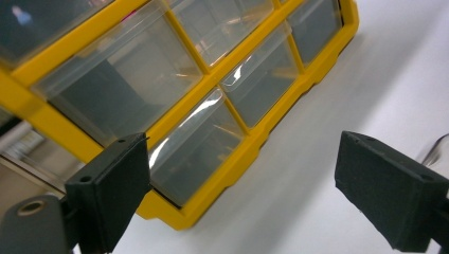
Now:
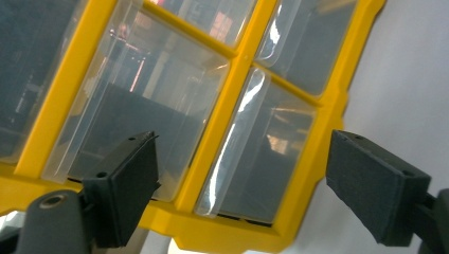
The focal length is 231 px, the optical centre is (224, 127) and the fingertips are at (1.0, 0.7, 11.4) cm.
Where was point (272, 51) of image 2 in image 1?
[233, 82]
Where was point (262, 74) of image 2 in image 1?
[220, 94]
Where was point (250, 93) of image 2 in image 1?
[208, 103]
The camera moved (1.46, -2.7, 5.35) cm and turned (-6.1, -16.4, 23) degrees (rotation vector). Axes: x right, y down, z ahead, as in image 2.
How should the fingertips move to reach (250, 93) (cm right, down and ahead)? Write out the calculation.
In image 1: (208, 103)
Lens distortion: small
With the camera's turn undone = (208, 103) rotated by (6.1, 16.4, -23) degrees = (260, 73)
Disparity in y = 73 - 93 = -20 px
Pixels from centre = 73 - 127 = -54 px
Depth = (focal length * move down - pixels from centre * move ahead) / disparity = (231 * (-2.7) - (-54) * 5.35) / (-20) = (-623.7 - (-288.9)) / (-20) = -334.8 / (-20) = 16.7 cm
Right of the camera = (x - centre x) * depth / focal length = (250 - 224) * 16.7 / 231 = 1.9 cm
Down from the camera = (y - centre y) * depth / focal length = (93 - 127) * 16.7 / 231 = -2.5 cm
Offset = (right, down, depth) - fingertips = (1.9, -2.5, 16.7) - (1.0, 0.7, 11.4) = (0.9, -3.2, 5.3) cm
Between the fingers? no
